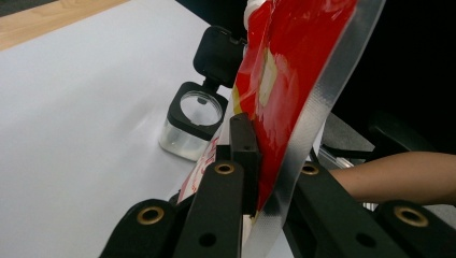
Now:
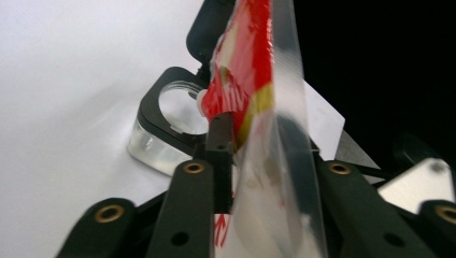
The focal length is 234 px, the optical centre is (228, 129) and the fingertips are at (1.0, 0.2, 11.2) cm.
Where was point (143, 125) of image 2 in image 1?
[172, 122]
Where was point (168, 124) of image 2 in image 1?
[188, 120]
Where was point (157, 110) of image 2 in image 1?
[181, 111]
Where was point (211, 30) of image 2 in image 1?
[209, 54]
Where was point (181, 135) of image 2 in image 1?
[199, 127]
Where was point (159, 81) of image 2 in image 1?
[179, 92]
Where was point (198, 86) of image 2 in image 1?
[205, 93]
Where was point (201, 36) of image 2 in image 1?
[202, 58]
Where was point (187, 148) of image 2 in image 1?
[205, 135]
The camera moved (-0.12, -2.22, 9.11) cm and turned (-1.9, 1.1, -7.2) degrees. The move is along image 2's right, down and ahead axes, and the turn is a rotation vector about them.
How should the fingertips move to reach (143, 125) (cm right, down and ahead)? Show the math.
Match in image 1: (172, 122)
Lens distortion: small
With the camera's turn undone = (172, 122) rotated by (1.9, -1.1, 7.2) degrees = (169, 107)
Disparity in x = 169 - 143 = 26 px
Pixels from centre = 169 - 228 = -59 px
Depth = (focal length · move right - pixels from centre · move ahead) / disparity = (234 · (-0.12) - (-59) · 9.11) / 26 = (-28.08 - (-537.49)) / 26 = 509.41 / 26 = 19.6 cm
Right of the camera = (x - centre x) · depth / focal length = (143 - 228) · 19.6 / 234 = -7.1 cm
Down from the camera = (y - centre y) · depth / focal length = (125 - 129) · 19.6 / 234 = -0.3 cm
Offset = (right, down, depth) - fingertips = (-7.1, -0.3, 19.6) - (1.0, 0.2, 11.2) = (-8.1, -0.5, 8.4) cm
If I closed now, would that point be between the fingertips? no
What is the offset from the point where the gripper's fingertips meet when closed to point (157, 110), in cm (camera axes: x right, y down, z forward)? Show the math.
Match in image 1: (181, 111)
Lens distortion: small
With the camera's turn undone = (181, 111) rotated by (1.9, -1.1, 7.2) degrees = (179, 97)
Disparity in x = 179 - 157 = 22 px
Pixels from centre = 179 - 228 = -49 px
Depth = (focal length · move right - pixels from centre · move ahead) / disparity = (234 · (-0.12) - (-49) · 9.11) / 22 = (-28.08 - (-446.39)) / 22 = 418.31 / 22 = 19.0 cm
Right of the camera = (x - centre x) · depth / focal length = (157 - 228) · 19.0 / 234 = -5.8 cm
Down from the camera = (y - centre y) · depth / focal length = (110 - 129) · 19.0 / 234 = -1.5 cm
Offset = (right, down, depth) - fingertips = (-5.8, -1.5, 19.0) - (1.0, 0.2, 11.2) = (-6.8, -1.7, 7.8) cm
If I closed now, would that point be between the fingertips? no
